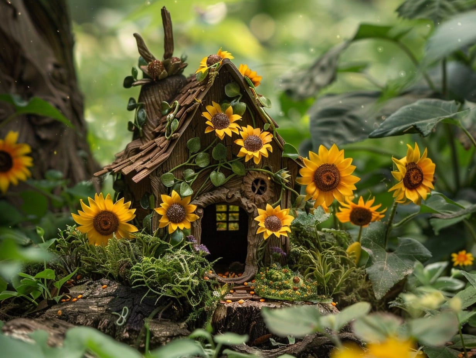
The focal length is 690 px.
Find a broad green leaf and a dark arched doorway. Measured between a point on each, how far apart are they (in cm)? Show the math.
Broad green leaf: at (351, 115), depth: about 78.4 cm
Dark arched doorway: at (225, 235), depth: about 69.0 cm
Gap across the image: about 19.1 cm
Depth gap = 78.4 - 69.0 = 9.4 cm
Distance = sqrt(gap across the image^2 + depth gap^2) = sqrt(19.1^2 + 9.4^2) = 21.3 cm
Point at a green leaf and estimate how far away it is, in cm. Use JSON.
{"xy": [417, 118], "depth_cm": 65.0}
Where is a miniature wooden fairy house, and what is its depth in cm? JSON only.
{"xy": [206, 161], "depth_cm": 62.1}
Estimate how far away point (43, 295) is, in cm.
59.6
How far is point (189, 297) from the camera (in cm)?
58.3
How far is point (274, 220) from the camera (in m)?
0.615
